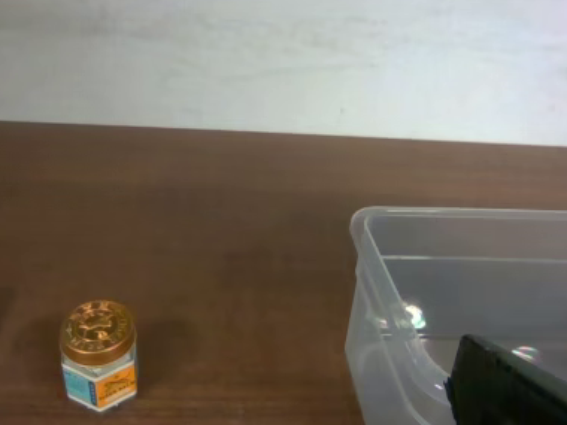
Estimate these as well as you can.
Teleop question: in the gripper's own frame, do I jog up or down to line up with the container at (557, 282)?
Down
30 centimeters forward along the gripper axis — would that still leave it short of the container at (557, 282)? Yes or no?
No
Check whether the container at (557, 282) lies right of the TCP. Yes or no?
Yes
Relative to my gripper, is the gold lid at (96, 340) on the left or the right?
Left
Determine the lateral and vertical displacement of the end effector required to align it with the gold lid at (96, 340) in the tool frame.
Left: 67 millimeters; down: 109 millimeters
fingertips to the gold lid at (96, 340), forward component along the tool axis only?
124 millimeters
